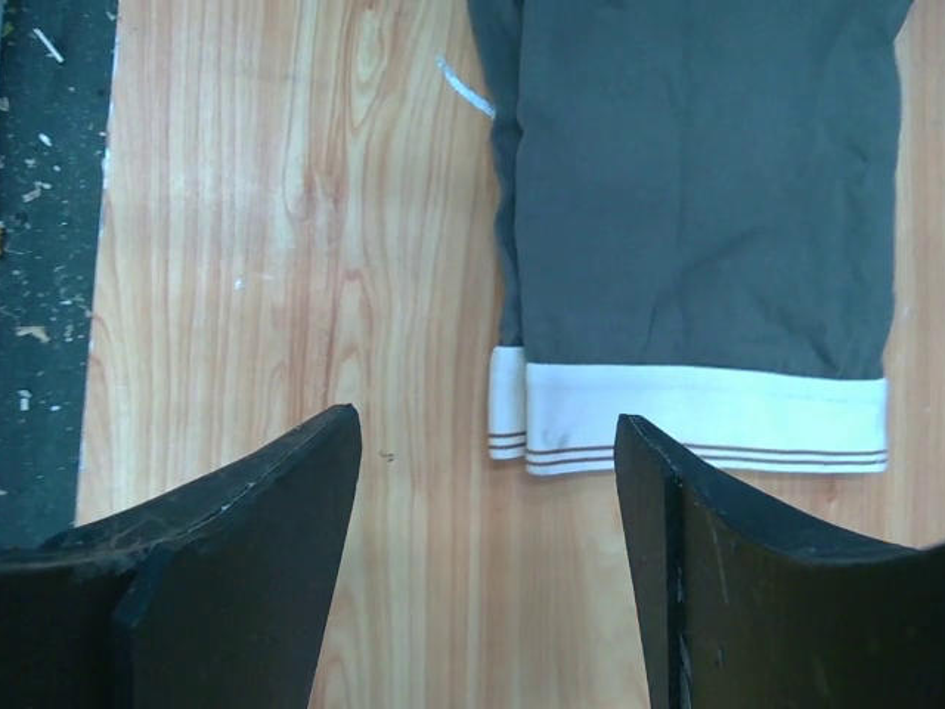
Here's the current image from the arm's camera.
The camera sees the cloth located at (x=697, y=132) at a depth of 23.0 cm.
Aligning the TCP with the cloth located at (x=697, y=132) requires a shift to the right.
